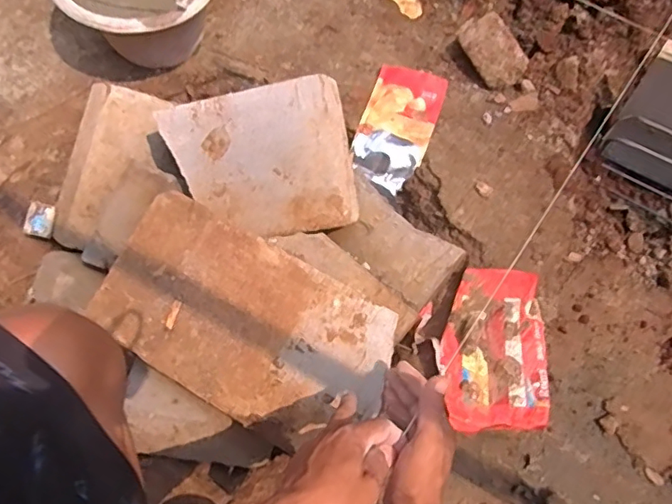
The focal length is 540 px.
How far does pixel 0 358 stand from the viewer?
32.9cm

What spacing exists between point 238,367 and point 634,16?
0.80m

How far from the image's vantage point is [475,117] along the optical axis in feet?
2.85

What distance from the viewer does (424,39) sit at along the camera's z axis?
92.2 cm

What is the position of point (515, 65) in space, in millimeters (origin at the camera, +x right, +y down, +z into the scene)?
(285, -295, 850)

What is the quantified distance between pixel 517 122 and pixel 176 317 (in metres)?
0.59

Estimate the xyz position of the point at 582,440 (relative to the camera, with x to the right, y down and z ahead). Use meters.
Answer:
(0.311, 0.237, 0.673)

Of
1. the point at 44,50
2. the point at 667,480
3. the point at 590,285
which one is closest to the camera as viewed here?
the point at 667,480

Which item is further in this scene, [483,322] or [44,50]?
[44,50]

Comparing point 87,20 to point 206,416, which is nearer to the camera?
point 206,416

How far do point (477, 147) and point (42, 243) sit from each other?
0.68 metres

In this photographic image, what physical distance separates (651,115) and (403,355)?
545mm

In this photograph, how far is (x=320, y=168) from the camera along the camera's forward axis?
2.318 feet

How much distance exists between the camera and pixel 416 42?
3.027 feet

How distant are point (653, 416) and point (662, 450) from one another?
0.04 meters

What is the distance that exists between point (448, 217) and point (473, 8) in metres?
0.38

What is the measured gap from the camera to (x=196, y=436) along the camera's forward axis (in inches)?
26.65

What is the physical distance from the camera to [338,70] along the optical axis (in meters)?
0.92

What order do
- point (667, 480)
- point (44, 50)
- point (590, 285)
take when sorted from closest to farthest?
point (667, 480) → point (590, 285) → point (44, 50)

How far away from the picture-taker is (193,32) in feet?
3.09

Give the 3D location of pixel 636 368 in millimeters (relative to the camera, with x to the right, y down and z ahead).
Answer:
(398, 154, 705)

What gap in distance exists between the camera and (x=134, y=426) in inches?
25.95

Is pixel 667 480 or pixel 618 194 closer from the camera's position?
pixel 667 480
